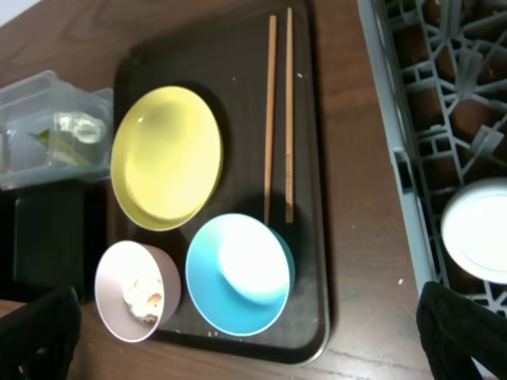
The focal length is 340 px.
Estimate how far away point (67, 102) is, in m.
0.454
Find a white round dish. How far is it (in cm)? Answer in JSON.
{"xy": [504, 228], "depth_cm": 19.1}
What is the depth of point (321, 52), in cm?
36.2
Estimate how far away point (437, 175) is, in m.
0.290
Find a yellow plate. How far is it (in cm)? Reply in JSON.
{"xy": [166, 154], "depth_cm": 45.5}
